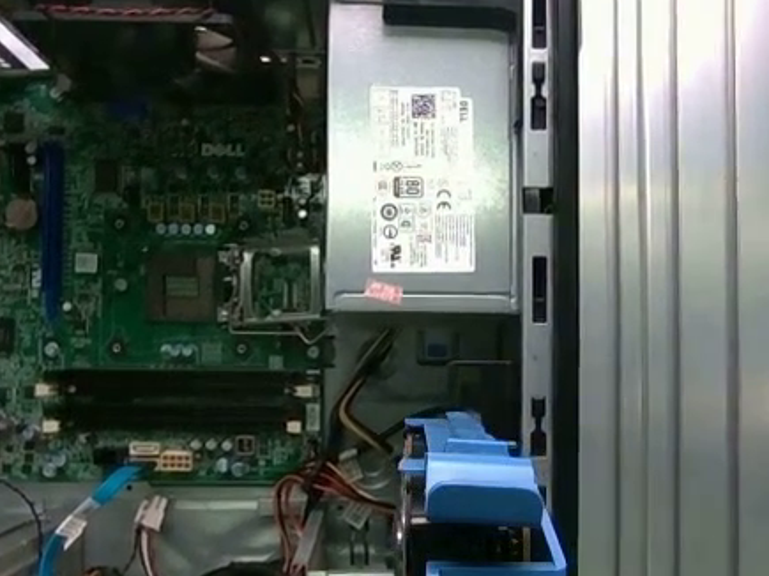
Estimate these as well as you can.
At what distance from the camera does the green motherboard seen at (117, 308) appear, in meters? Approx. 0.422 meters.
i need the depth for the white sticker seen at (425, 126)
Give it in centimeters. Approx. 29.1 centimeters.
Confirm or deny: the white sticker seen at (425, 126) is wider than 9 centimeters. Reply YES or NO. NO.
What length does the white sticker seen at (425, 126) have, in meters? Approx. 0.078 meters.
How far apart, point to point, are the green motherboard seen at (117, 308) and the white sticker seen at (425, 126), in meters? Approx. 0.234 meters.
